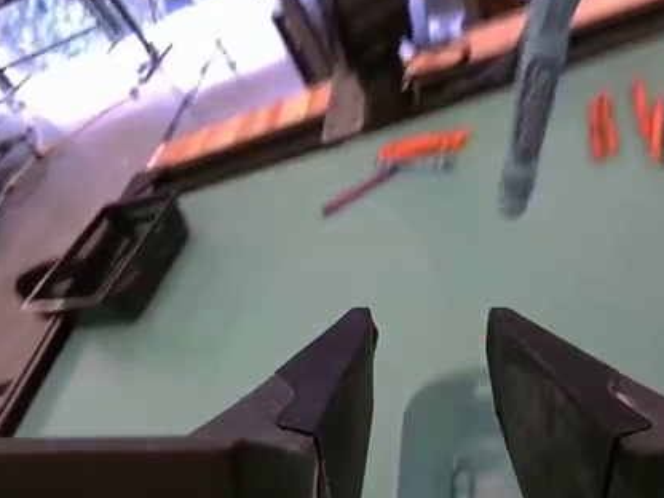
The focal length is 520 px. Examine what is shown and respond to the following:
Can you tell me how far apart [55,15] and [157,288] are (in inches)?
144.91

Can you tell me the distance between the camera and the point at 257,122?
0.700 m

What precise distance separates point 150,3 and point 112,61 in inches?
20.77

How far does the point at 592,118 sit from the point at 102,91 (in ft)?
13.022

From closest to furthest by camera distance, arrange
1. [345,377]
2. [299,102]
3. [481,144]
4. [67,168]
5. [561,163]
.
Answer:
[345,377], [561,163], [481,144], [299,102], [67,168]

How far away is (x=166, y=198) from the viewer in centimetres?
58.9

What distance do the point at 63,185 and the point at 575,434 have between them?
3.733 metres

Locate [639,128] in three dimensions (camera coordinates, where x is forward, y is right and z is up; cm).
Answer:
(39.1, 24.7, 9.7)

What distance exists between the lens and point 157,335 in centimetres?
51.4

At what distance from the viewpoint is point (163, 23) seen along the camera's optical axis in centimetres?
347.6

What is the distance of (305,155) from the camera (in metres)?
0.611

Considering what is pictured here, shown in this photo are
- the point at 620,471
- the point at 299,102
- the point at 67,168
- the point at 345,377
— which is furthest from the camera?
the point at 67,168

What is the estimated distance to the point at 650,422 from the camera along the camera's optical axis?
0.058 meters

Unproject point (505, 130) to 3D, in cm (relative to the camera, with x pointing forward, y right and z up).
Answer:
(47.0, 16.2, 11.2)

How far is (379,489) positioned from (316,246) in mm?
237

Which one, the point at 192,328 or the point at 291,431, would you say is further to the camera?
the point at 192,328

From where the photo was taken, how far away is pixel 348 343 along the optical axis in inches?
3.45

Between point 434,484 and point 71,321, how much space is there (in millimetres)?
464

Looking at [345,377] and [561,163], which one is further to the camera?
[561,163]

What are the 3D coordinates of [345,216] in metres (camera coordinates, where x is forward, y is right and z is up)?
(0.497, 0.014, 0.031)

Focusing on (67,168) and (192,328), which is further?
(67,168)

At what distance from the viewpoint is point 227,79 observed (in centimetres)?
324.4

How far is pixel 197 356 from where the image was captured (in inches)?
18.27
